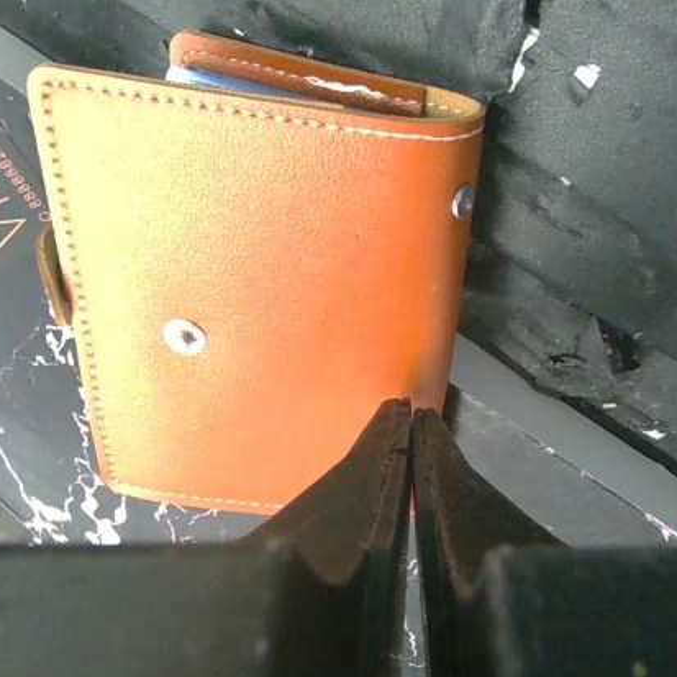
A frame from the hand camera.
**Planning a pinch grasp on the card holder seen at (251, 248): how wide is it (mm)? Tell me briefly.**
Just about 88 millimetres.

**What is the depth value of the card holder seen at (251, 248) (mm)? Tell me briefly.**
135 millimetres or so.

